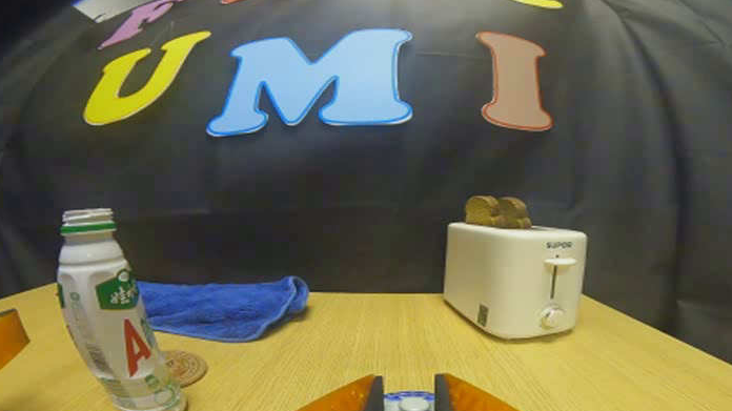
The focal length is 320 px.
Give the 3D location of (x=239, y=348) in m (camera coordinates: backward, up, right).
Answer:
(-0.298, -0.169, -0.146)

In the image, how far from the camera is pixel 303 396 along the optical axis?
209mm

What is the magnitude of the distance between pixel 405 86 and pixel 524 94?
9.74 inches

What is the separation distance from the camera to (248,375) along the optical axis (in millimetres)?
239

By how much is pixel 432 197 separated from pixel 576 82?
0.506m

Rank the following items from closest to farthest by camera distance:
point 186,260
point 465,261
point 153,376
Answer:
point 153,376 → point 465,261 → point 186,260

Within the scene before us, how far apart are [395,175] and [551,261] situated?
307 millimetres

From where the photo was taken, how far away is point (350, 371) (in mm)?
257

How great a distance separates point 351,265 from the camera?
21.62 inches

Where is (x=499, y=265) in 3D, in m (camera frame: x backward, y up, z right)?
(-0.357, -0.077, 0.161)

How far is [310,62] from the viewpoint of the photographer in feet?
1.801

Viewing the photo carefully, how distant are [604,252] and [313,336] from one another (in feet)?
2.019

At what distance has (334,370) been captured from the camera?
0.259 metres

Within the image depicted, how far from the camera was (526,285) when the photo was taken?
1.081 feet

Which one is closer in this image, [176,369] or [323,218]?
[176,369]

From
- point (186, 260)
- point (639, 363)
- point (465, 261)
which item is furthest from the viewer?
point (186, 260)

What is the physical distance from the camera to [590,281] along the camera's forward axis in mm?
537

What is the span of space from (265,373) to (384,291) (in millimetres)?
333

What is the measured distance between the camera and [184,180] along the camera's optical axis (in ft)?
1.768

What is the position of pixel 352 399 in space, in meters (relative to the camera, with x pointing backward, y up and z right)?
(-0.105, -0.087, -0.007)

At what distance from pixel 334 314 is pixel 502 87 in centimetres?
57.3

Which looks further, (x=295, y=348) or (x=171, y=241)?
(x=171, y=241)

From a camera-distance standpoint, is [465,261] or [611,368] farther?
[465,261]
